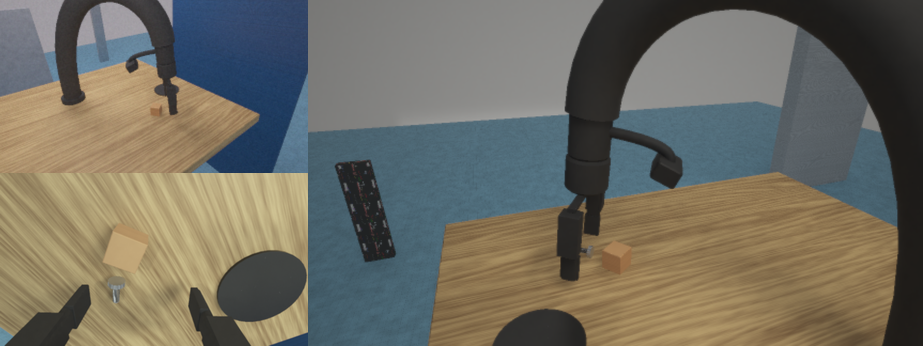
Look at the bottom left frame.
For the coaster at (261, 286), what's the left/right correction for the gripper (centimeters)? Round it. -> 14 centimeters right, approximately.
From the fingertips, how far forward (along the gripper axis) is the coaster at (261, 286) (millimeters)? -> Still 22 millimeters.
